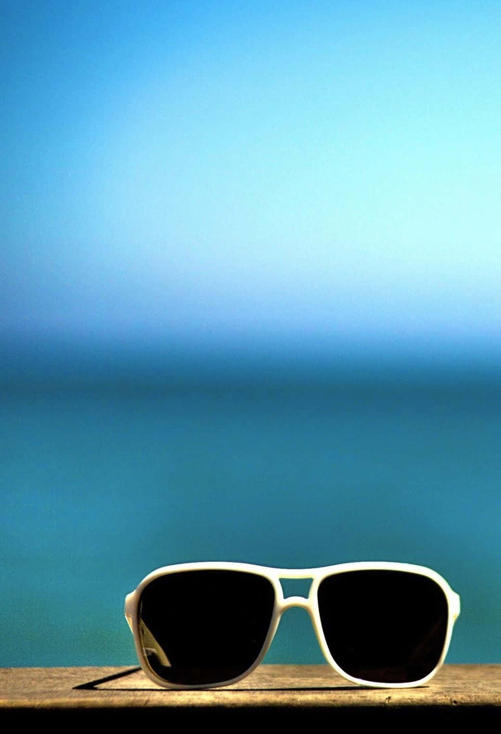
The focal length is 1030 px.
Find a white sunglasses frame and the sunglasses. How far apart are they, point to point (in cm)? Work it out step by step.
White sunglasses frame: at (287, 605), depth: about 44.5 cm
Sunglasses: at (254, 603), depth: about 44.2 cm
Gap in the image plane: about 1.4 cm
Depth gap = 44.5 - 44.2 = 0.3 cm
Distance = sqrt(gap in the image plane^2 + depth gap^2) = sqrt(1.4^2 + 0.3^2) = 1.4 cm
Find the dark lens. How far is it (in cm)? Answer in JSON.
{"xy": [205, 625], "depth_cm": 44.0}
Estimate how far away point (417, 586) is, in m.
0.44
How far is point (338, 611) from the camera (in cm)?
44.7
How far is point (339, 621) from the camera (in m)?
0.45
